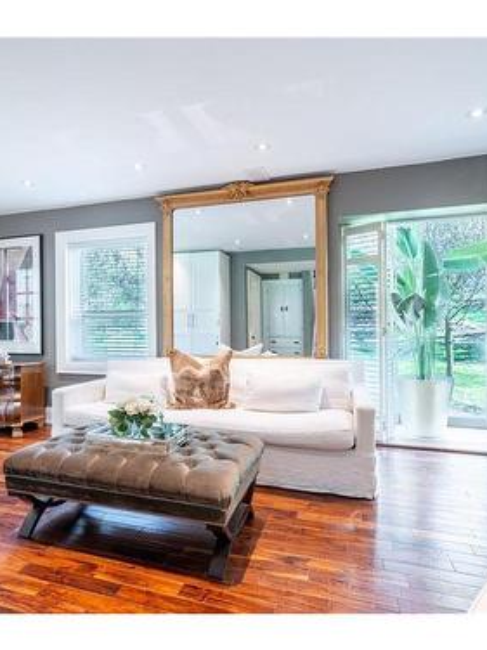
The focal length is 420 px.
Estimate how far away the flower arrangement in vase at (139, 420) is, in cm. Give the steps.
Edge pixels: (108, 418), (163, 418)
True size ≈ 30.3 cm
Size in pixels = 163 - 108 = 55 px
Distance = focal length * true size / size in pixels = 420 * 30.3 / 55 = 231.4 cm
